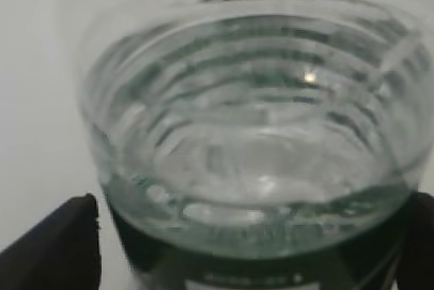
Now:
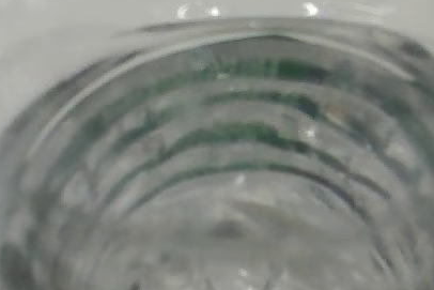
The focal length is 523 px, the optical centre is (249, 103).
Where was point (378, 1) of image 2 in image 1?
out of view
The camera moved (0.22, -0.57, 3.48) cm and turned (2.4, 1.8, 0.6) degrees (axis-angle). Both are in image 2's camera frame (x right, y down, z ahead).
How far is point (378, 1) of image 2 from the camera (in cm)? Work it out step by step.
Match in image 1: out of view, so can't triangulate
Estimated depth ≈ 26.3 cm
